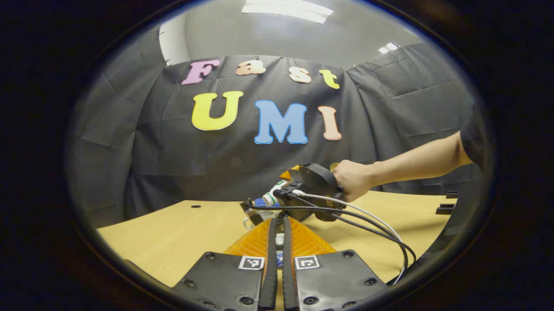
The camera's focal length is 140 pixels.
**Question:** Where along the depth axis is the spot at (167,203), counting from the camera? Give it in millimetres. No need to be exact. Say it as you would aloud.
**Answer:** six hundred seventy-nine millimetres

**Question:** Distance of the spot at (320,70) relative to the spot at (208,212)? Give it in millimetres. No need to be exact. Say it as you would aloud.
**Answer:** one thousand four hundred eighty-six millimetres

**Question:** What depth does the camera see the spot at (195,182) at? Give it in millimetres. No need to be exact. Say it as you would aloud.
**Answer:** seven hundred forty-one millimetres

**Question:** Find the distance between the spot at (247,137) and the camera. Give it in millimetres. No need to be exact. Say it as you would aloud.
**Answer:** eight hundred eighteen millimetres

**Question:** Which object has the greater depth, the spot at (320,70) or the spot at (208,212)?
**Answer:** the spot at (320,70)

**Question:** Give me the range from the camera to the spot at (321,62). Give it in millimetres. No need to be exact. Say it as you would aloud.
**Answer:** one thousand one hundred ten millimetres

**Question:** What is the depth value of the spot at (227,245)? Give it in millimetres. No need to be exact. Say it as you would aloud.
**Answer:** two hundred seventy-eight millimetres

